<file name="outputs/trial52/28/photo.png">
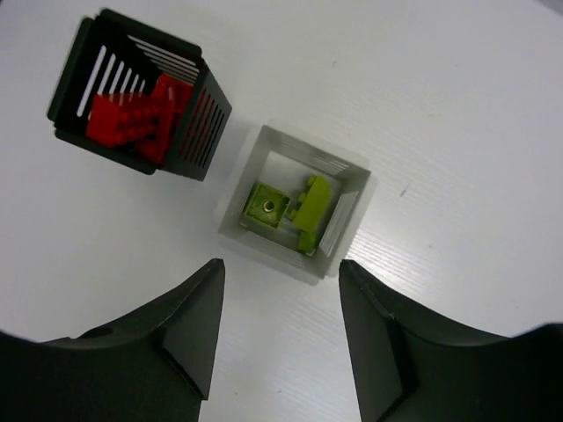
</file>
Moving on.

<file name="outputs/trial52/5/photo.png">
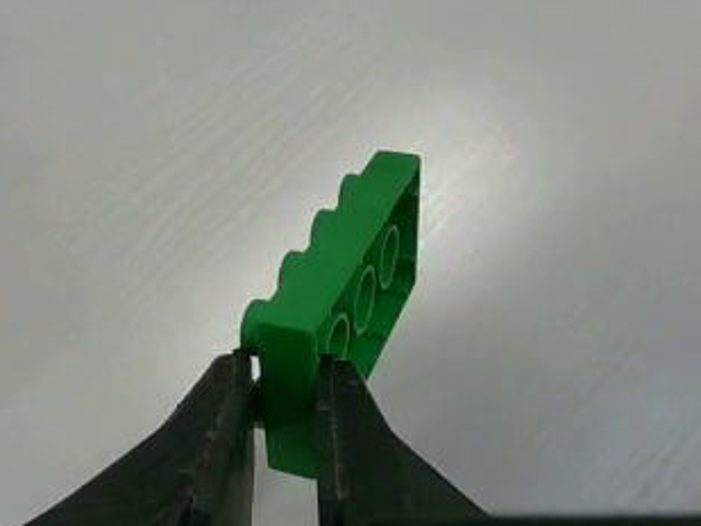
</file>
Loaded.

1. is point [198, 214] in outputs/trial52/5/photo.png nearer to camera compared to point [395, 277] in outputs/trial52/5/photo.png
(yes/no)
No
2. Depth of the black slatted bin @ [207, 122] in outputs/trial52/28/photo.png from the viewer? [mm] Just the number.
261
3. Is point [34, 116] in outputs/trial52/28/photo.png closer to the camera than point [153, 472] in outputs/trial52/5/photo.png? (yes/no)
No
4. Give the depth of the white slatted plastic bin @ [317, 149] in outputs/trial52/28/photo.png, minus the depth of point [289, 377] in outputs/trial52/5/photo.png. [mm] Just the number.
87
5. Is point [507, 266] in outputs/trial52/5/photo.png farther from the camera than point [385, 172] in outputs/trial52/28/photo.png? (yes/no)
Yes
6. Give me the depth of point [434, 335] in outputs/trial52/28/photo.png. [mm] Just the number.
67
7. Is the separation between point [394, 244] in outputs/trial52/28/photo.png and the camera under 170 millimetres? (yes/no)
No
